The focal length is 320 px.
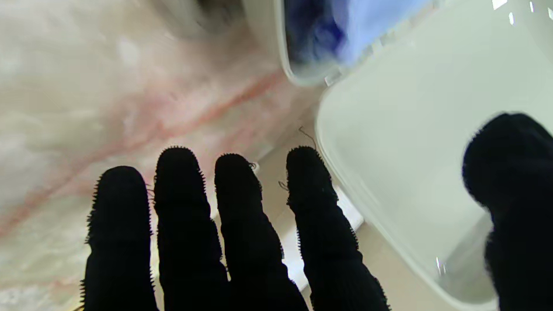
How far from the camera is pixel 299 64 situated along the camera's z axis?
198mm

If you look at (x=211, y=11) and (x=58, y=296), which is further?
(x=58, y=296)

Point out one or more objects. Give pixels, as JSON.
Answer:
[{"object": "lid", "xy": [466, 135]}]

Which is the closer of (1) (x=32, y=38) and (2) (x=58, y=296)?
(1) (x=32, y=38)

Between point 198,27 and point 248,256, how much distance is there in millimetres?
167

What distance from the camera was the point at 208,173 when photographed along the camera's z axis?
372mm

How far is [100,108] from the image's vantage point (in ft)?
0.681

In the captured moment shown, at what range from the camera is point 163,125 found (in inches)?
10.31

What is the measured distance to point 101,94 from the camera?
0.659 ft

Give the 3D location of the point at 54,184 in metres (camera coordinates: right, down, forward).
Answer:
(-0.160, 0.021, 0.225)

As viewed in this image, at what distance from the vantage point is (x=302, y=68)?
199 millimetres

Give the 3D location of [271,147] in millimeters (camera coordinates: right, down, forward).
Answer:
(-7, -11, 446)

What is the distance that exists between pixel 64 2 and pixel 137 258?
132 millimetres

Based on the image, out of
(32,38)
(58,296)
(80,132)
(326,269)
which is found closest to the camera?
(326,269)

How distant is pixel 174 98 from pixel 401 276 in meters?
0.310

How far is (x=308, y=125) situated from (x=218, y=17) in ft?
0.909

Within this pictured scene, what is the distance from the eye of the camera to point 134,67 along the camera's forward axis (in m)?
0.204

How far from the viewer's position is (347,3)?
176mm
